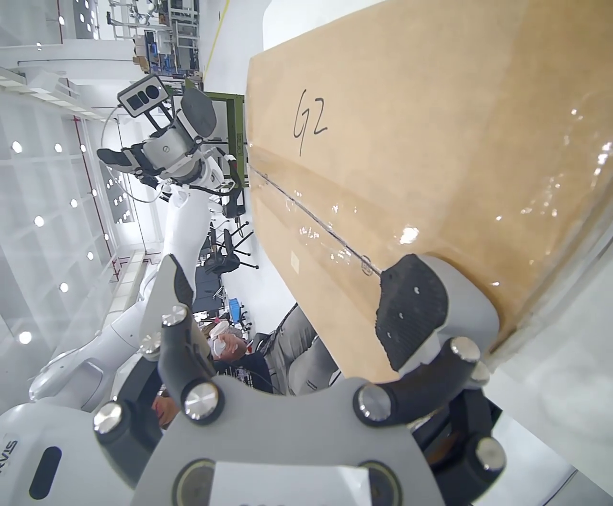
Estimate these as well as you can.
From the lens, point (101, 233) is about 214.1 inches away.
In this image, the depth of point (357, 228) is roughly 5.1 inches.
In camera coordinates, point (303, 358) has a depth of 37.3 inches.
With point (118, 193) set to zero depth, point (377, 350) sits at -205.3 inches.
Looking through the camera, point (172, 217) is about 18.1 inches away.
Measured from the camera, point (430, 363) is 2.4 inches away.
